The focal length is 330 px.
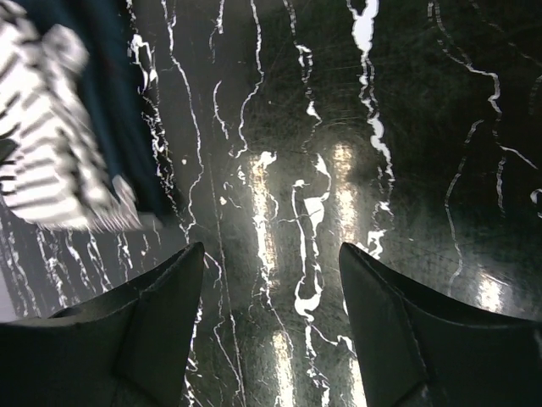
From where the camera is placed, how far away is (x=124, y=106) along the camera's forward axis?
0.948ft

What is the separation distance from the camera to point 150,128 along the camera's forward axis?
28.6 centimetres

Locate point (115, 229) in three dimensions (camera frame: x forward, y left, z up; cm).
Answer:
(36.2, 17.4, -2.4)

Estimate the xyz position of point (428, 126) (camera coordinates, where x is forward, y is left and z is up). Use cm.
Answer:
(16.9, -7.9, 4.1)

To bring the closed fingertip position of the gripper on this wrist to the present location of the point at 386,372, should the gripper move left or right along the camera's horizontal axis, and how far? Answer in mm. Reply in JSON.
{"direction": "right", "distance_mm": 32}

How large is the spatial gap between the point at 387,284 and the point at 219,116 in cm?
18.6

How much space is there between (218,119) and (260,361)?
0.675 ft

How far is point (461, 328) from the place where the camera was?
0.05m

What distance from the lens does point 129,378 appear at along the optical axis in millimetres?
74

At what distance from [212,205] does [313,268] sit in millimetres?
97

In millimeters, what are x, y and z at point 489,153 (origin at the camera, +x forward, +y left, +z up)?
(158, -104, 26)

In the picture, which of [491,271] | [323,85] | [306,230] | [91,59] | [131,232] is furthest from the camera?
[131,232]

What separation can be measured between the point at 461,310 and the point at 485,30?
0.445 ft

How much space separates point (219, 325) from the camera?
30.6 centimetres

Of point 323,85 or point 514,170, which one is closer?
point 514,170

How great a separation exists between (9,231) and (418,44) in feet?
2.14

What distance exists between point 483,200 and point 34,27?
1.142ft

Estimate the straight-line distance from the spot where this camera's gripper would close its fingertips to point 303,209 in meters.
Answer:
0.08

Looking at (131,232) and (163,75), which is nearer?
(163,75)

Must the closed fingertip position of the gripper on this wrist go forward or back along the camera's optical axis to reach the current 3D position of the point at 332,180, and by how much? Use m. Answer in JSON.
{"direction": "forward", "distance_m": 0.057}

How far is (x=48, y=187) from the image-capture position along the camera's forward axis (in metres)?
0.30

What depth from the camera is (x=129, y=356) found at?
7.3cm

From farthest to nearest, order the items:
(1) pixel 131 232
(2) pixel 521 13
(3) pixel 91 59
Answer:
(1) pixel 131 232
(3) pixel 91 59
(2) pixel 521 13

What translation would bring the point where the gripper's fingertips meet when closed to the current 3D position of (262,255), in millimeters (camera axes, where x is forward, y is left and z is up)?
(105, 8, -18)

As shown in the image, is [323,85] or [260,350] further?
[260,350]

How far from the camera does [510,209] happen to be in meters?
0.16

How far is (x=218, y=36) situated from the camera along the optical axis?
0.736 ft
